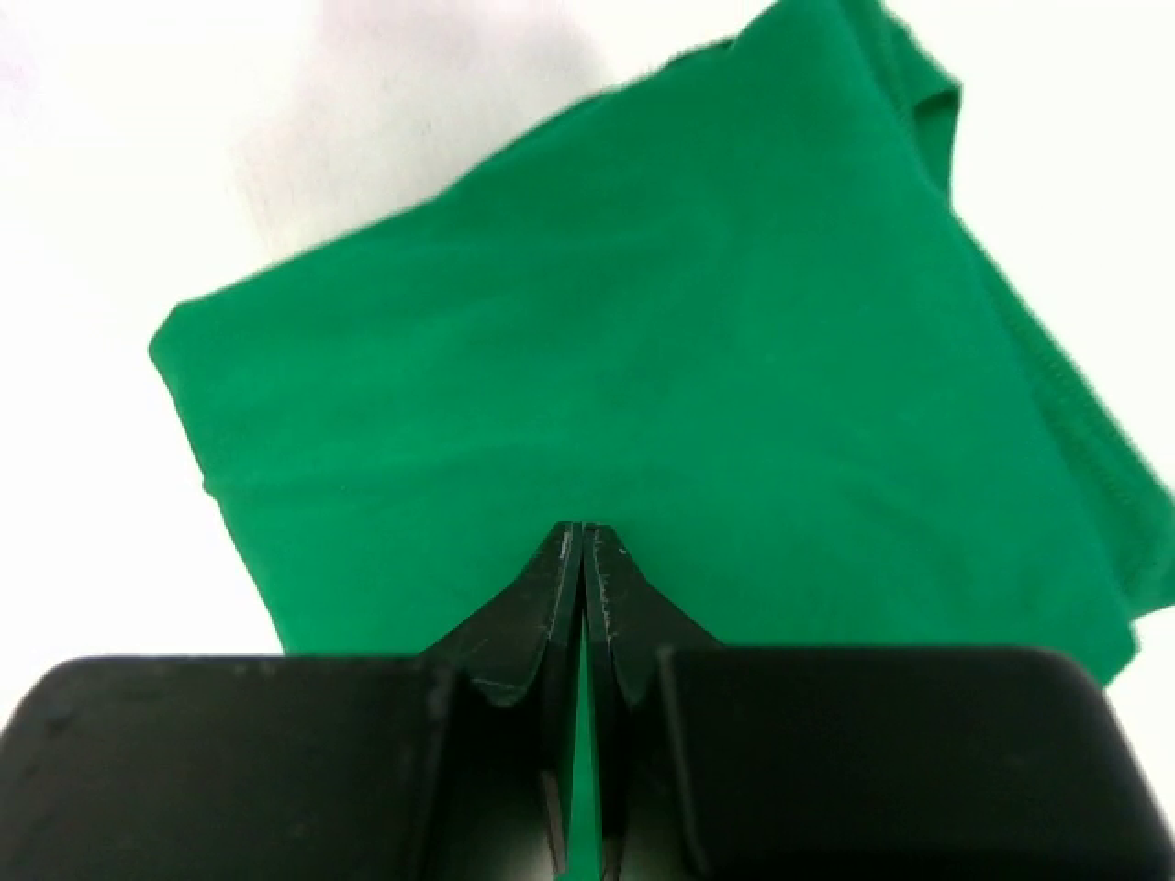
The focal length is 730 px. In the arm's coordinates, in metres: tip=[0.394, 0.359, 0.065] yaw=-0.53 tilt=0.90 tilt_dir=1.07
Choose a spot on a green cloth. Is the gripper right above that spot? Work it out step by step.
Green cloth: pixel (704, 320)
Spot straight below the gripper: (590, 519)
Gap right in the image: about 0.027 m
Gap up in the image: about 0.046 m
Image right, in the arm's axes = (cos(yaw), sin(yaw)) = (cos(-0.53), sin(-0.53)) = (0.863, -0.506)
Image up, in the arm's axes = (-sin(yaw), cos(yaw)) = (0.506, 0.863)
Move = gap right * image right + gap up * image up = 0.027 * (0.863, -0.506) + 0.046 * (0.506, 0.863) = (0.047, 0.026) m
Goal = tip + move = (0.394, 0.359) + (0.047, 0.026) = (0.441, 0.385) m
Distance to move = sqrt(0.047^2 + 0.026^2) = 0.054 m
Lined up (within 0.02 m)? 0.054 >= 0.02, so no
